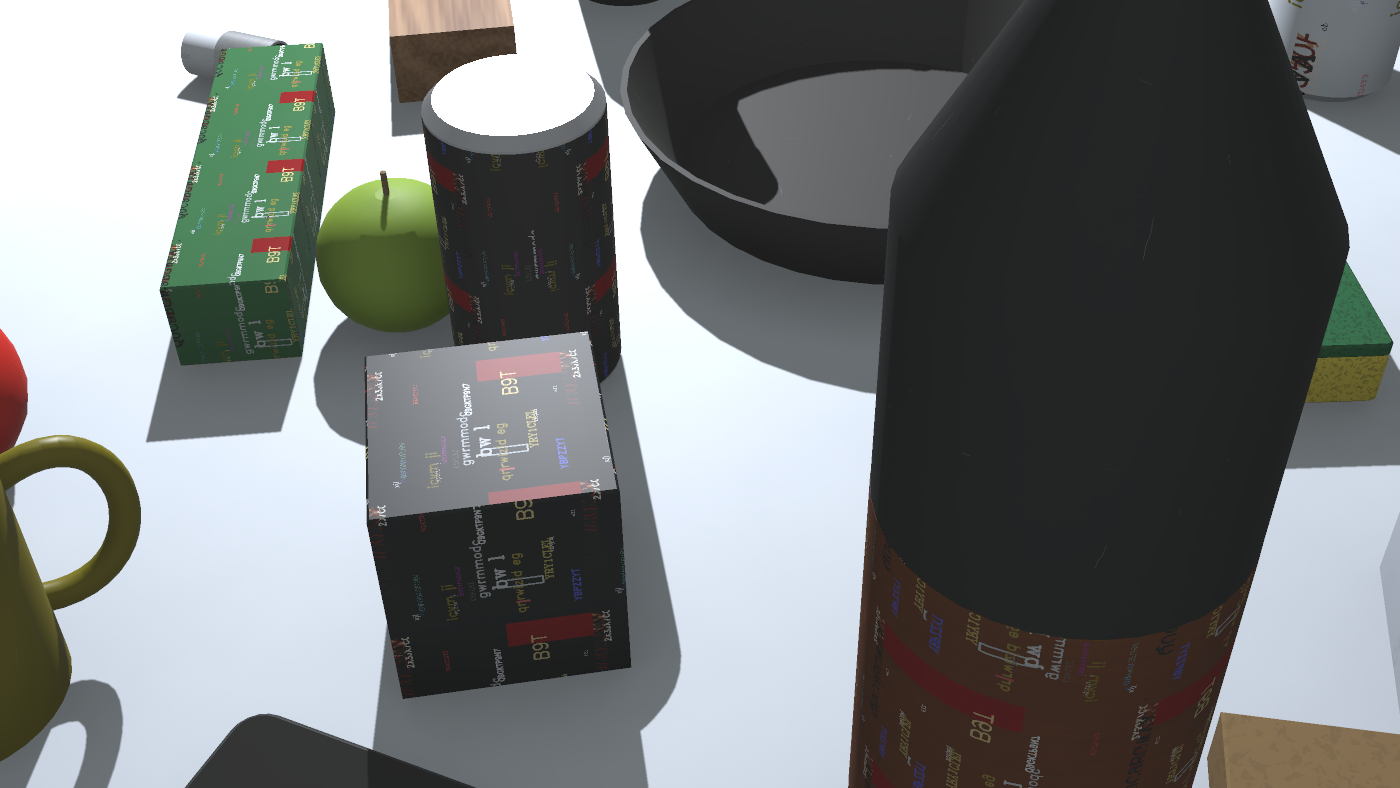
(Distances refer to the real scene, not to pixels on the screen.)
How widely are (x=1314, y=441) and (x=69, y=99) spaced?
614 mm

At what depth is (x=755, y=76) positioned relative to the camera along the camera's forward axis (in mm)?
820

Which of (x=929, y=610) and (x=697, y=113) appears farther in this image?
(x=697, y=113)

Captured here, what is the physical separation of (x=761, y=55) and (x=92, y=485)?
0.394 meters

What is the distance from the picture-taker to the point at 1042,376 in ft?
0.972

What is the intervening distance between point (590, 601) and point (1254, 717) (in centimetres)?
20.3

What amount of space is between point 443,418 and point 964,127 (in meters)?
0.248

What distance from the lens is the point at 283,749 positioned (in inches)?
19.66

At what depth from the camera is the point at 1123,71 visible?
277 millimetres

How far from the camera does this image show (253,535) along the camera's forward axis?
58.2 cm

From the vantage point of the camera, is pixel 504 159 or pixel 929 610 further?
pixel 504 159

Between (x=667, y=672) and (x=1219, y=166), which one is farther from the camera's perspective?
(x=667, y=672)

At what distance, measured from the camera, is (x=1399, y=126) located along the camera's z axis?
0.784m

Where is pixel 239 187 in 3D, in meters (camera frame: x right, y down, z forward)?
(-0.194, -0.087, 0.686)

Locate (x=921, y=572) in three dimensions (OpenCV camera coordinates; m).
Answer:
(0.047, 0.038, 0.348)

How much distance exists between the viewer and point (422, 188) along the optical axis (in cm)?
65.1

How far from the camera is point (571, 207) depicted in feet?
1.896
